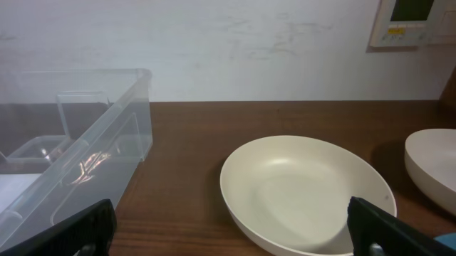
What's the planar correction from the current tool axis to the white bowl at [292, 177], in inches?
To center the white bowl at [292, 177] on the tool axis, the gripper moves 4 in to the right and 6 in down.
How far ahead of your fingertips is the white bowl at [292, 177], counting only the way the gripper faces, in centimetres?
22 cm forward.
